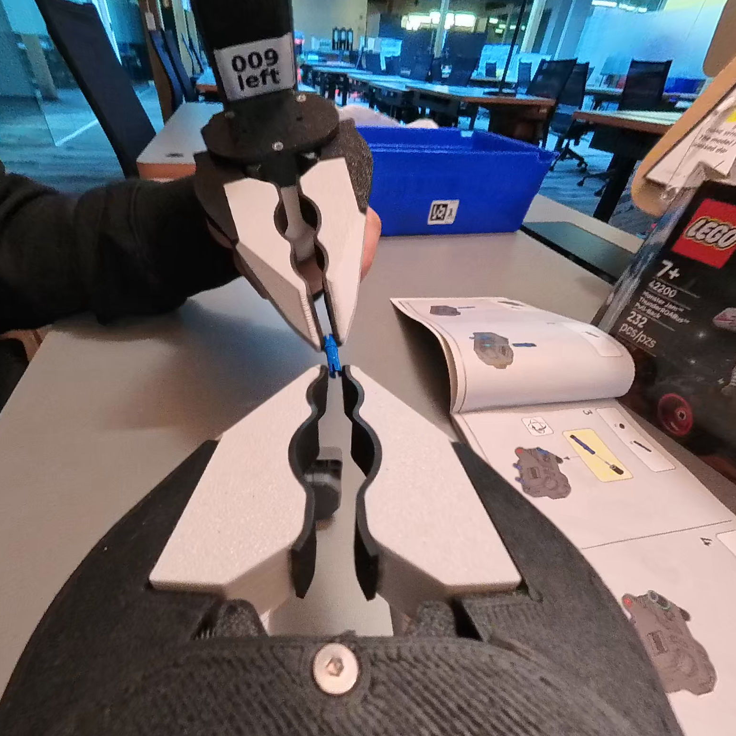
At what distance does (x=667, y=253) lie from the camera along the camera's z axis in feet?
0.869

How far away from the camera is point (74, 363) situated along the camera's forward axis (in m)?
0.266

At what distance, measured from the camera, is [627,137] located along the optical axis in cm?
195.1

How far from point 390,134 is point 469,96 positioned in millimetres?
2848

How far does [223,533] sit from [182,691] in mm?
27

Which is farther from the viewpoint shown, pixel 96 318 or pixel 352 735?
pixel 96 318

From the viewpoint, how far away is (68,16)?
0.981m

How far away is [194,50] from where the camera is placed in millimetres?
4784

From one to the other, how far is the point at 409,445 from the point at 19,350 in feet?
1.179

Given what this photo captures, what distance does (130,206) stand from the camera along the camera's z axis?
0.294 meters

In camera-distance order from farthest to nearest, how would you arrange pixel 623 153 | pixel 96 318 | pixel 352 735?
pixel 623 153
pixel 96 318
pixel 352 735

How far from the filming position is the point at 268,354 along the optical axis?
0.993 ft

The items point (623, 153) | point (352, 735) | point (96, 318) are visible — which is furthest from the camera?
point (623, 153)

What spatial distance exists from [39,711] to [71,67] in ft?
4.413

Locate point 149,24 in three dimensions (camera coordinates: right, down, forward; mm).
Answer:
(-2211, -3369, 3953)

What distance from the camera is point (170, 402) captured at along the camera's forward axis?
0.246 meters

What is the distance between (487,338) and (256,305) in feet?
0.697

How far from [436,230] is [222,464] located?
0.548 meters

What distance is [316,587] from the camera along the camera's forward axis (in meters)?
0.163

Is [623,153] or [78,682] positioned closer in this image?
[78,682]

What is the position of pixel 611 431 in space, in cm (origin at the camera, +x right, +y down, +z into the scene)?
(16.0, 4.5, 26.8)

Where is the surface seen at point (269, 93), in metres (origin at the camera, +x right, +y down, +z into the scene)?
(-0.058, -0.151, 0.224)
